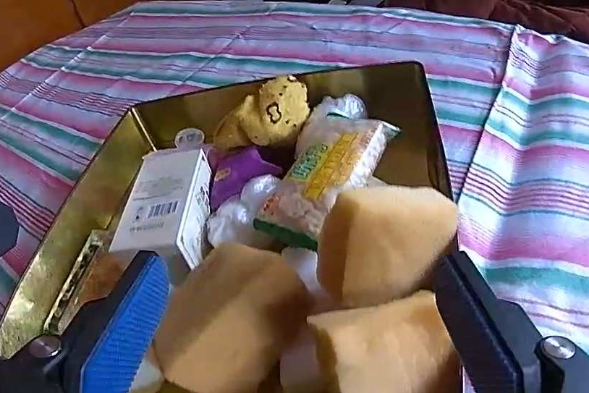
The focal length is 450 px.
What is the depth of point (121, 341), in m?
0.09
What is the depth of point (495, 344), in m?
0.08
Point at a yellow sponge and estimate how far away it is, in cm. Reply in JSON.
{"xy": [380, 242], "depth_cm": 19.8}
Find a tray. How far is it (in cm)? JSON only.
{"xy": [396, 95], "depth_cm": 36.5}
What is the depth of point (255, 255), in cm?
21.8
